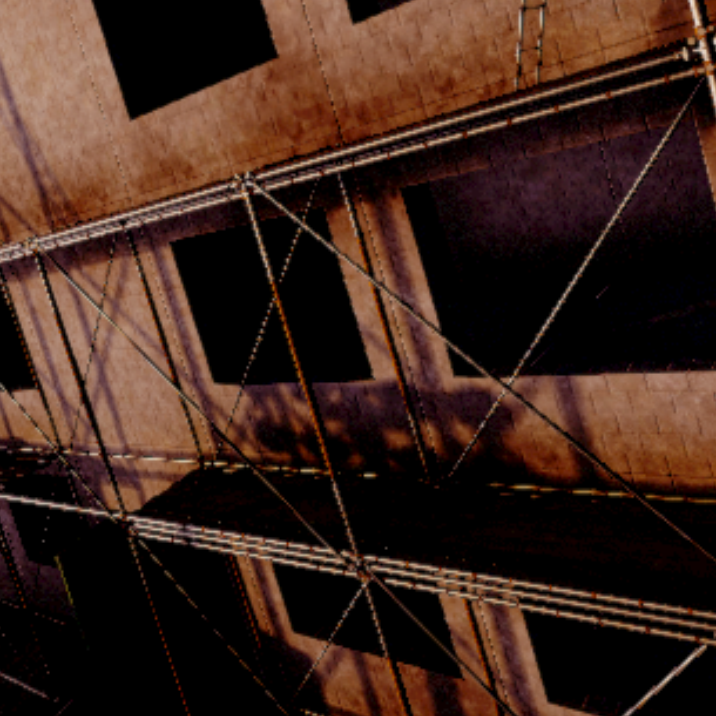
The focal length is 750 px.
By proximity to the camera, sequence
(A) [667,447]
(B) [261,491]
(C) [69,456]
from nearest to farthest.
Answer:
(A) [667,447], (B) [261,491], (C) [69,456]

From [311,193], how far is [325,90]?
1.25m

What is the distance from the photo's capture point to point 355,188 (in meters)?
8.32

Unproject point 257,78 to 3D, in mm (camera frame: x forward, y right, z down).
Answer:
(8445, -1210, -3329)

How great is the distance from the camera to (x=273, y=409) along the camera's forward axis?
1053cm

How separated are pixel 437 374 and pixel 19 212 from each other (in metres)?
8.11

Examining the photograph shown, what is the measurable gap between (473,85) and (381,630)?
5.49 metres

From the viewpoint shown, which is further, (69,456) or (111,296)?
(69,456)

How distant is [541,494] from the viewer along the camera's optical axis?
8344 millimetres

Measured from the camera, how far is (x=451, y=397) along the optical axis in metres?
8.76

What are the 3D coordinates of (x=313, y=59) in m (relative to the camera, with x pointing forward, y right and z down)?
(7.93, -0.50, -3.33)

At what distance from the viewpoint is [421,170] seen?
778cm

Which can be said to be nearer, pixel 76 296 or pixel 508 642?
pixel 508 642

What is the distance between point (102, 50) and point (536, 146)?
20.8ft

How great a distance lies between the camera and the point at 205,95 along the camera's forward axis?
899 cm

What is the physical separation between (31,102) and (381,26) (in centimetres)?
661

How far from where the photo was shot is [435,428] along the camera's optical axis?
907 centimetres

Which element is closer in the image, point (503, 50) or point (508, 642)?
point (503, 50)

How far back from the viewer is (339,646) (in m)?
11.7

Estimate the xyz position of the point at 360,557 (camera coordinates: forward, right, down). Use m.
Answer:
(7.94, -0.03, 1.90)

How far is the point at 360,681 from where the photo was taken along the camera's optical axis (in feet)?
38.3

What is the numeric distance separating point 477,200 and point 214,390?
26.5 feet

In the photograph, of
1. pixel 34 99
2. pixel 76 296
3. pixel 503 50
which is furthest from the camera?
pixel 76 296
